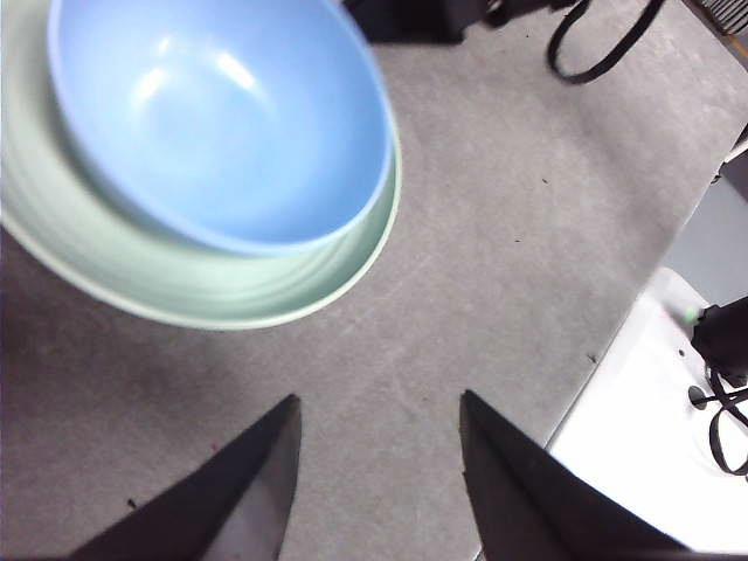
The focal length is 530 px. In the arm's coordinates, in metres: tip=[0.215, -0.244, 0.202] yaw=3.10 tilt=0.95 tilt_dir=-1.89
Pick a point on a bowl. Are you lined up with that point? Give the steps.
Bowl: pixel (223, 117)
Going straight down, the gripper lands at: (256, 512)
Offset right in the picture ≈ -0.051 m
Offset up in the picture ≈ 0.178 m
Picture right, in the arm's axes = (cos(yaw), sin(yaw)) = (cos(3.10), sin(3.10)) = (-0.999, 0.042)
Picture up, in the arm's axes = (-sin(yaw), cos(yaw)) = (-0.042, -0.999)
Move = offset right × picture right + offset up × picture up = -0.051 × (-0.999, 0.042) + 0.178 × (-0.042, -0.999) = (0.043, -0.180) m
Target = tip + move = (0.215, -0.244) + (0.043, -0.180) = (0.258, -0.424) m
Length of the move = √(0.043² + (-0.180)²) = 0.185 m
Lined up (within 0.02 m)? 0.185 ≥ 0.02, so no
